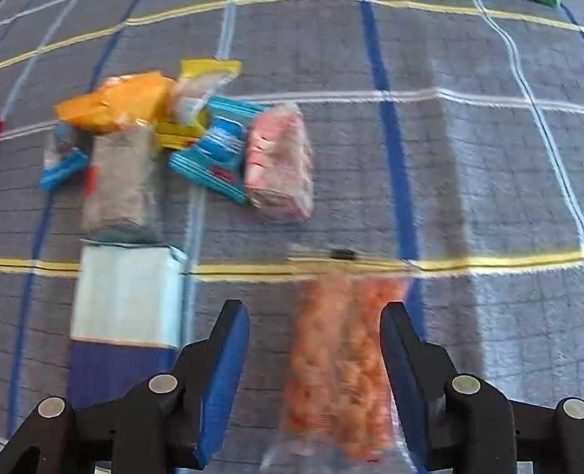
Give me the range from the camera to the point at (45, 170). Give it in millimeters. -> About 206 mm from the camera.
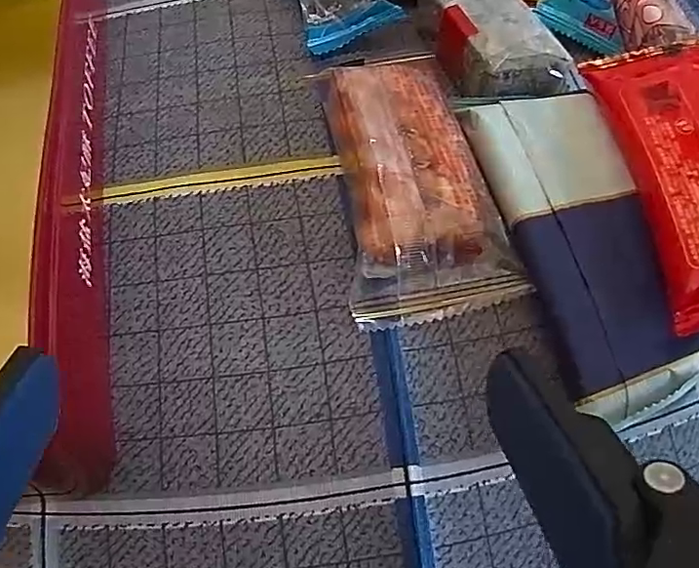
Give me the range from the camera to the point at (188, 59). Give it in millimeters. -> About 230 mm from the camera.
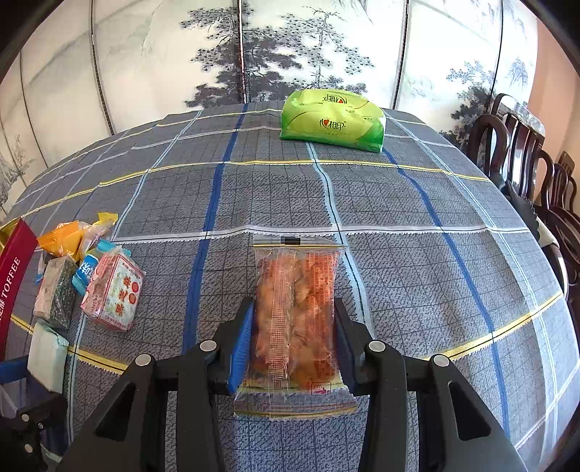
Give me the range from the camera to the point at (110, 315). Give it in millimeters. -> About 97 mm from the camera.
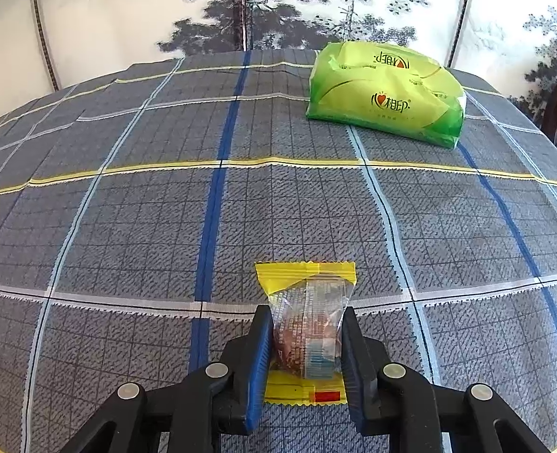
Give me the range from the camera to the point at (265, 101). Give it in millimeters. -> About 269 mm from the camera.
